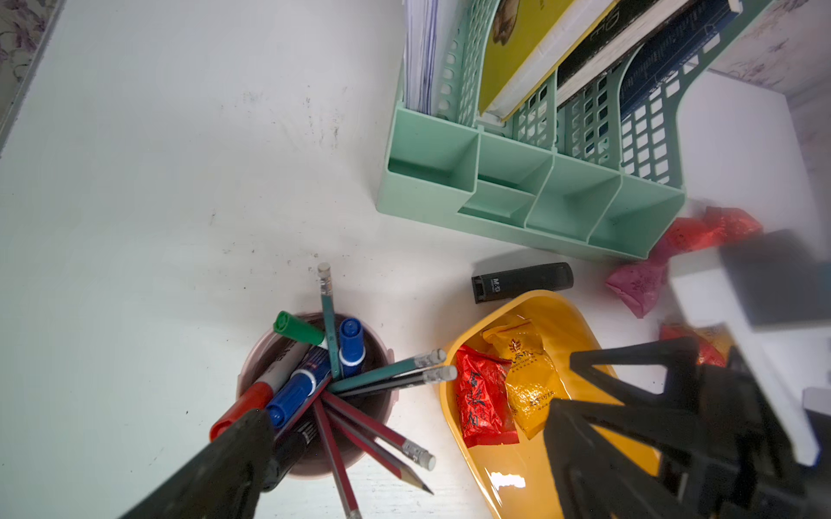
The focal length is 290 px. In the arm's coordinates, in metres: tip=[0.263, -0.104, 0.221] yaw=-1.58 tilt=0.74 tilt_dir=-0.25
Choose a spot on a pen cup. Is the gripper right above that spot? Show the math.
Pen cup: pixel (313, 467)
Going straight down, the gripper lands at: (378, 378)
Offset right in the picture ≈ -0.038 m
Offset up in the picture ≈ -0.047 m
Picture right, in the arm's axes = (cos(yaw), sin(yaw)) = (cos(-1.58), sin(-1.58)) = (-0.009, -1.000)
Picture up, in the arm's axes = (-sin(yaw), cos(yaw)) = (1.000, -0.009)
Move = offset right * picture right + offset up * picture up = -0.038 * (-0.009, -1.000) + (-0.047) * (1.000, -0.009) = (-0.047, 0.038) m
Goal = tip + move = (0.263, -0.104) + (-0.047, 0.038) = (0.216, -0.066) m
Length of the move = sqrt((-0.047)^2 + 0.038^2) = 0.060 m
Lined up (within 0.02 m)? 0.060 >= 0.02, so no
